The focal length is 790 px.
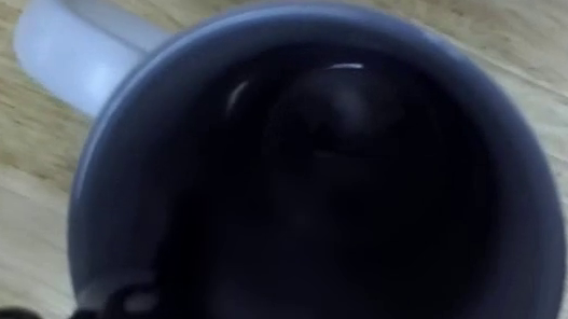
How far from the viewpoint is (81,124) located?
0.272 meters

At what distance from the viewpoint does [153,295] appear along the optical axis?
118 millimetres

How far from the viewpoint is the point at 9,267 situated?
285mm

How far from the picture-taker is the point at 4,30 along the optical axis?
27.0cm

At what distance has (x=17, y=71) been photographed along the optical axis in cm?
27.2
